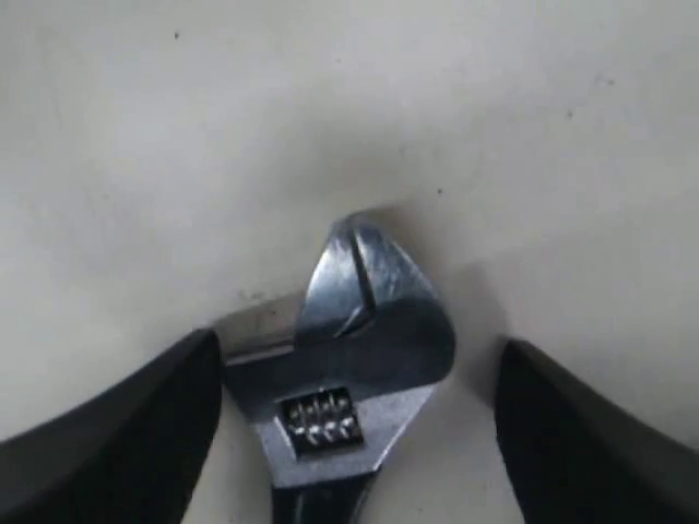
point-to-point distance the spot at pixel (413,90)–the spot at pixel (519,449) (inches) ... 3
the spot at pixel (642,114) camera range (inches) ... 4
straight-line distance the spot at pixel (642,114) to the wrench seen at (366,311) (inches) ... 3
camera range to the wrench seen at (366,311) (inches) ... 4
viewer distance to the spot at pixel (413,90) (inches) ... 4
the spot at pixel (192,325) vs the spot at pixel (519,449) farther ... spot at pixel (192,325)
